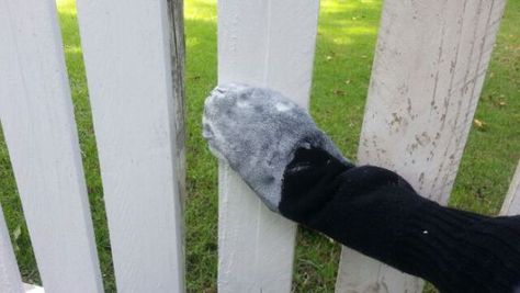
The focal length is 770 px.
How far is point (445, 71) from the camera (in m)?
0.683
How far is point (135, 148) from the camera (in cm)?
77.9
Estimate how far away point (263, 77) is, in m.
0.723
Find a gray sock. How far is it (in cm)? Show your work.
Position in the image: (259, 135)
Edges: (206, 98), (345, 160)
Apparent span = √((345 − 206)² + (160 − 98)²) = 152 px
Real span ≈ 14.0 cm
Depth = focal length × real span ÷ apparent span = 770 × 14.0 ÷ 152 = 70.9 cm
